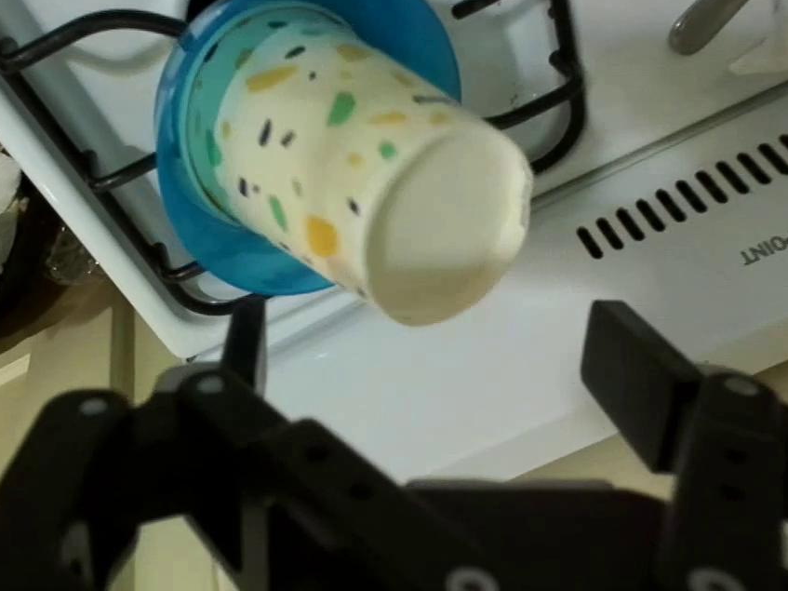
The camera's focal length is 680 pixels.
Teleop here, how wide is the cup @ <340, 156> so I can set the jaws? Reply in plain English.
Looks like 6 centimeters.
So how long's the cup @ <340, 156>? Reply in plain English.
It measures roughly 12 centimeters.
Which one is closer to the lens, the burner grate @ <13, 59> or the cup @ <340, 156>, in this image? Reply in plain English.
The cup is closest.
